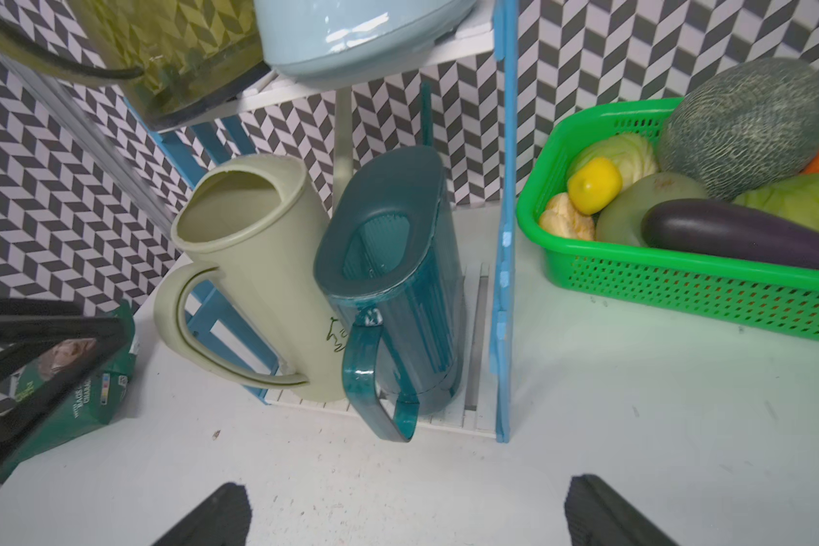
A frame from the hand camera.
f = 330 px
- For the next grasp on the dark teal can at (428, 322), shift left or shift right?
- right
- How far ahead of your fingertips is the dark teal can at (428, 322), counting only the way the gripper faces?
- approximately 14.8 cm
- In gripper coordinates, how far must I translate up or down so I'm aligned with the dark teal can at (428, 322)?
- down by 3.4 cm
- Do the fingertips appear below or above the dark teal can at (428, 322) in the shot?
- below
